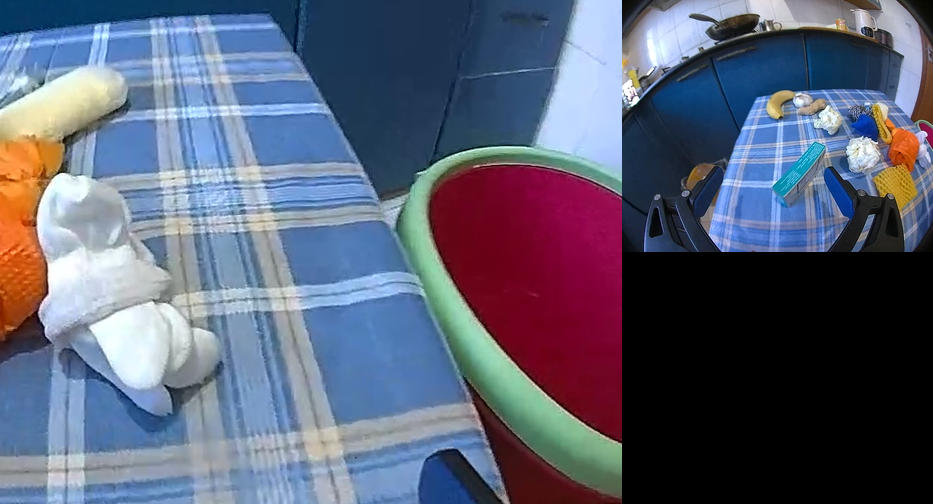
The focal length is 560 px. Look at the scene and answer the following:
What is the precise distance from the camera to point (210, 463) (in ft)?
0.56

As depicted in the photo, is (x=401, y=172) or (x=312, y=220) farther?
(x=401, y=172)

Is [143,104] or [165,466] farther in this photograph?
[143,104]

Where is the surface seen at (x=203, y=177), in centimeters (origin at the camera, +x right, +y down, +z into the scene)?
(-5.4, -3.8, 28.1)

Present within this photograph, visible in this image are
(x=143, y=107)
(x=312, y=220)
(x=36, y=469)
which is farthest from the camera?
(x=143, y=107)

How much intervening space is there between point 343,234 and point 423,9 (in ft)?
2.51

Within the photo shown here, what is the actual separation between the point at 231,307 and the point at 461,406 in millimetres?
99

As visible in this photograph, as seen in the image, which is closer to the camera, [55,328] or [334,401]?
[55,328]

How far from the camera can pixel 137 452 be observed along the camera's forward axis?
0.558ft

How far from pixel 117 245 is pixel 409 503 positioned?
132 mm

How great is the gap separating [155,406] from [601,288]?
0.37 m

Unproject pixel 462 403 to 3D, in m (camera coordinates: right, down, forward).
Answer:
(0.059, 0.056, 0.202)

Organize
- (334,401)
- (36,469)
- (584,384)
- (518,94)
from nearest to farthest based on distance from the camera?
1. (36,469)
2. (334,401)
3. (584,384)
4. (518,94)

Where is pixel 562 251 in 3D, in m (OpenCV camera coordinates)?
(0.202, -0.004, 0.415)

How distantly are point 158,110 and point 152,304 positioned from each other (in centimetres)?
18.4

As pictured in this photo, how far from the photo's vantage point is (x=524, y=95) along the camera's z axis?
1.22 meters

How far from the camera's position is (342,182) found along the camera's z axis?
0.963ft

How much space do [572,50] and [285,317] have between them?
1.27 m

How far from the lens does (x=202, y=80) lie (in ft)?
1.20

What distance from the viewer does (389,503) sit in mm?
170

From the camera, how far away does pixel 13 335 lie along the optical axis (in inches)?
7.68

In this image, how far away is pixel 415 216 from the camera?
29.4cm

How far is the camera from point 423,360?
215 millimetres
